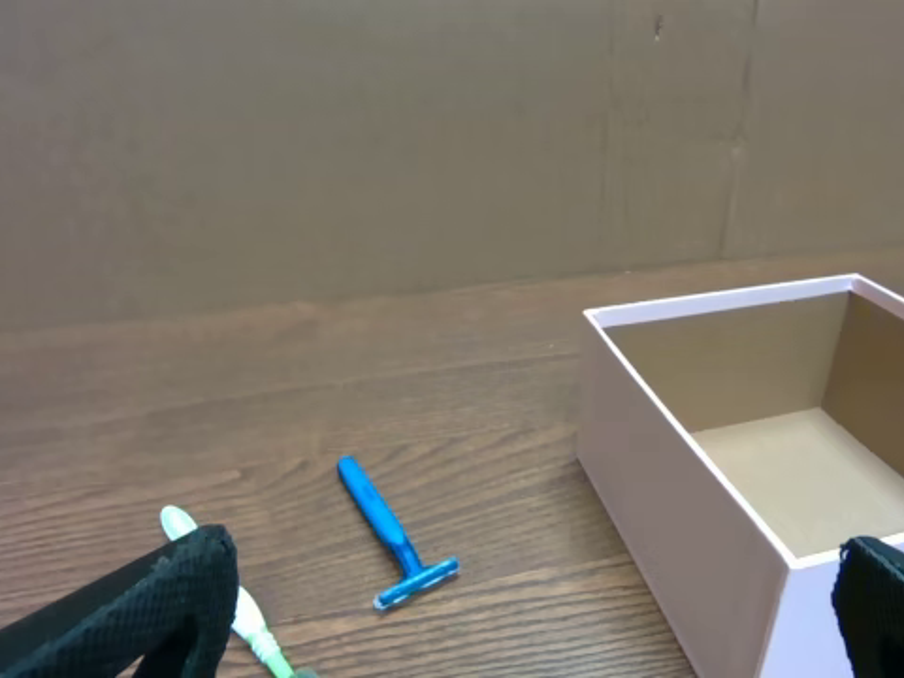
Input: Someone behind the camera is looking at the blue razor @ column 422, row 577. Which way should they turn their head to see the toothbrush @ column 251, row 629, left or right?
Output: left
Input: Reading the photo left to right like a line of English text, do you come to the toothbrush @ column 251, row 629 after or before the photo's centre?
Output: before
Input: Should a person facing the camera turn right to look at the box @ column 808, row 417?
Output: no
